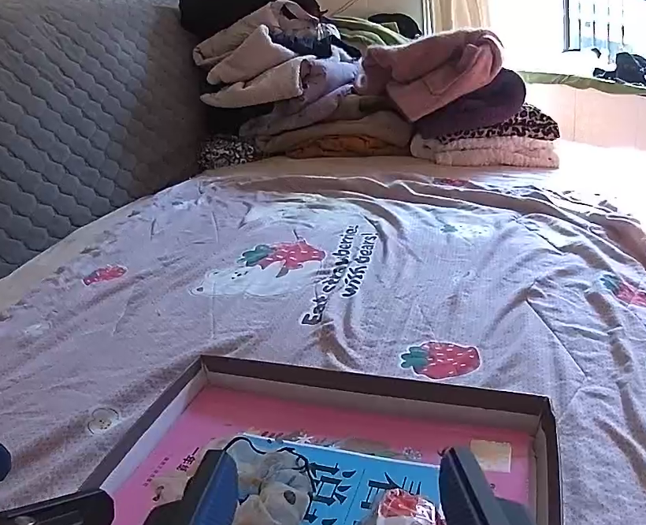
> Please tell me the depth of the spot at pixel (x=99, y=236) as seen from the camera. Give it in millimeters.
approx. 812 mm
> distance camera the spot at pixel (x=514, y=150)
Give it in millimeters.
approx. 1126 mm
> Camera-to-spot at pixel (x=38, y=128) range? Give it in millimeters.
approx. 862 mm
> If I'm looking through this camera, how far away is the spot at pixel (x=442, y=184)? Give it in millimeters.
approx. 874 mm
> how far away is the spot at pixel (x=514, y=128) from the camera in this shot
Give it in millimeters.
approx. 1144 mm
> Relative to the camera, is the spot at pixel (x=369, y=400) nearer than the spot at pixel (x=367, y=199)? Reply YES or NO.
YES
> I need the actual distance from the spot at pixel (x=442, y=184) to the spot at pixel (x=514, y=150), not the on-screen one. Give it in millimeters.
approx. 386 mm
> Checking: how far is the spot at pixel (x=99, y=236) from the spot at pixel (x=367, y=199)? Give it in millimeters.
approx. 489 mm
